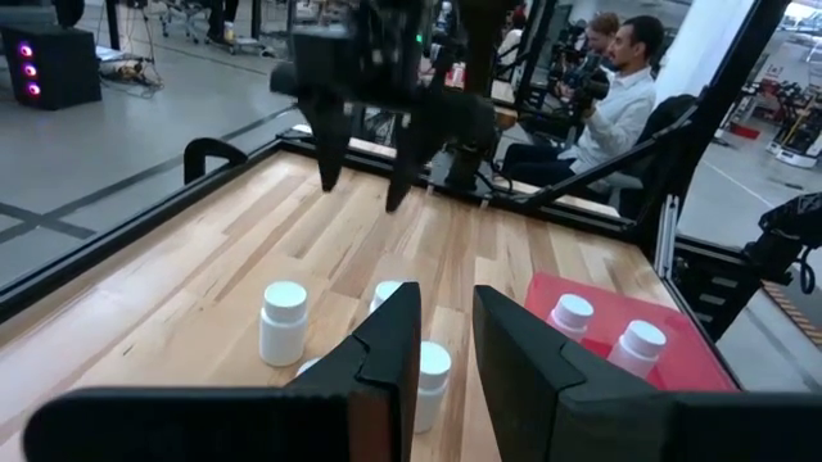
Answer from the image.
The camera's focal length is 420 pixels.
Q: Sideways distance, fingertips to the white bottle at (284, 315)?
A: From here, 12.0 cm left.
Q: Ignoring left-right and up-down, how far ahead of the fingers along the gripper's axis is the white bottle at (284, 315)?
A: 20.8 cm in the pointing direction.
